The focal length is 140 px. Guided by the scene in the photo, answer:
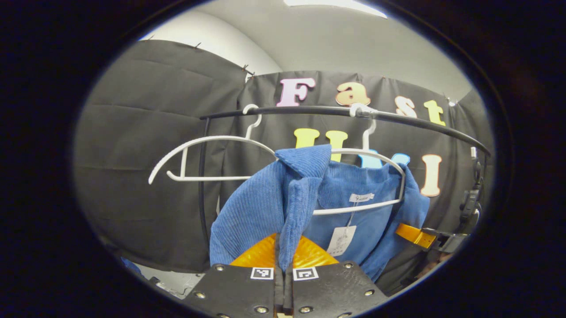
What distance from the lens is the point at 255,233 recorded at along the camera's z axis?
0.14 m

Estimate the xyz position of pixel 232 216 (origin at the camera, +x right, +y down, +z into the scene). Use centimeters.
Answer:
(-5.7, 7.2, 14.5)

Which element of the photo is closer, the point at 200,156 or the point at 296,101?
the point at 200,156

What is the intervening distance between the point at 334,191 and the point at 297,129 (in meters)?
0.77

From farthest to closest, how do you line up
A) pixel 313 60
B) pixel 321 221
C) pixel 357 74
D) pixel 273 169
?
pixel 313 60 > pixel 357 74 > pixel 321 221 > pixel 273 169

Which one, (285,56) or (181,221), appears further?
(285,56)

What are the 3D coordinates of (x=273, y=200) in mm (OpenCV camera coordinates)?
(-10, 50, 153)

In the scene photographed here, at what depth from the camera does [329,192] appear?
19.9 cm

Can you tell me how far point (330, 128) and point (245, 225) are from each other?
33.24 inches

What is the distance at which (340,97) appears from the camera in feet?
2.73

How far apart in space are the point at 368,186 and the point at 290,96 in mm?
953

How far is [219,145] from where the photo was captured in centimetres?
94.1

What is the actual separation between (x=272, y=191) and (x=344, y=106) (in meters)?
0.92

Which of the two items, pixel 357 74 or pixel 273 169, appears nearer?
pixel 273 169

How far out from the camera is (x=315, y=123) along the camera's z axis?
0.88 meters

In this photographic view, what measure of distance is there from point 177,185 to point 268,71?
2.27 m

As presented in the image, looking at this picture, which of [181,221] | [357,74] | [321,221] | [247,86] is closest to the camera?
[321,221]

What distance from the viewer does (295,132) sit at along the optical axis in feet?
2.94

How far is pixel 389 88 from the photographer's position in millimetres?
683

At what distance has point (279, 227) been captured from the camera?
0.490 feet

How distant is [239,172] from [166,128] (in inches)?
23.59

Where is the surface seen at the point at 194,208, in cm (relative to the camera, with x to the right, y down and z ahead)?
(-58.4, 35.7, 75.9)

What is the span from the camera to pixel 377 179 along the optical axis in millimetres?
224
